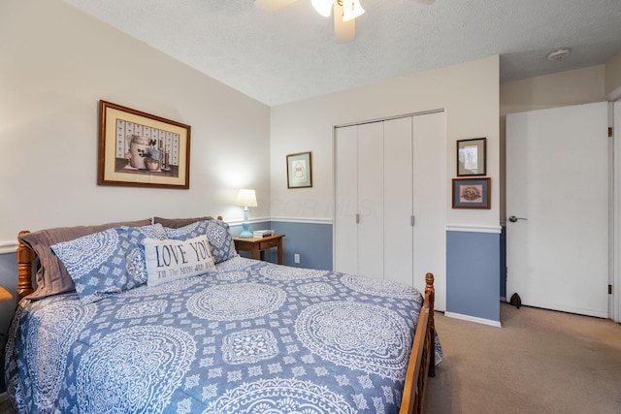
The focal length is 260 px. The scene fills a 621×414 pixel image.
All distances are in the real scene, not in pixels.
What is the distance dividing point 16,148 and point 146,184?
0.76 m

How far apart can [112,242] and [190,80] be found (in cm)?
176

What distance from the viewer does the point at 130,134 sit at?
205 cm

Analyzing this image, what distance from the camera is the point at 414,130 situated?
280 centimetres

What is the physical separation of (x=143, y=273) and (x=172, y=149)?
48.6 inches

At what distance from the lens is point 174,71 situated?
2.39m

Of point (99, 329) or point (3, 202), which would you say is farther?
point (3, 202)

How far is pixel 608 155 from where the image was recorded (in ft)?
8.05

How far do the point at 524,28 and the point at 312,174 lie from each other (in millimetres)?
2316

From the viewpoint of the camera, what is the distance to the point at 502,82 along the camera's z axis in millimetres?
2967

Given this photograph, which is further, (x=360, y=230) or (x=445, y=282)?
(x=360, y=230)

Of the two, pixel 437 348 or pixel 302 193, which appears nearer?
pixel 437 348

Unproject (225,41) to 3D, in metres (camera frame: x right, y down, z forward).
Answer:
(-0.70, -1.37, 2.14)

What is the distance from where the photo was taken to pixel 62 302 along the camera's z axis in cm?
132

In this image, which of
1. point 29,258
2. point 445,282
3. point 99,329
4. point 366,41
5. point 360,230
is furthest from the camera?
point 360,230

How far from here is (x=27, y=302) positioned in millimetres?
1373

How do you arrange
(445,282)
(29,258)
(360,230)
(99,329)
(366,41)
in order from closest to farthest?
(99,329)
(29,258)
(366,41)
(445,282)
(360,230)

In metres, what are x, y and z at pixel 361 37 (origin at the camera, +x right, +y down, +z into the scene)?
(0.41, -1.37, 2.10)

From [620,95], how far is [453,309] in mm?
2476

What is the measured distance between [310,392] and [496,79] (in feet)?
9.57

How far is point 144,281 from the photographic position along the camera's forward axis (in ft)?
5.24

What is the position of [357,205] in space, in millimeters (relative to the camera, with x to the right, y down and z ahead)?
(572, -24, 3150)

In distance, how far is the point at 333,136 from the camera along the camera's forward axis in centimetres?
323
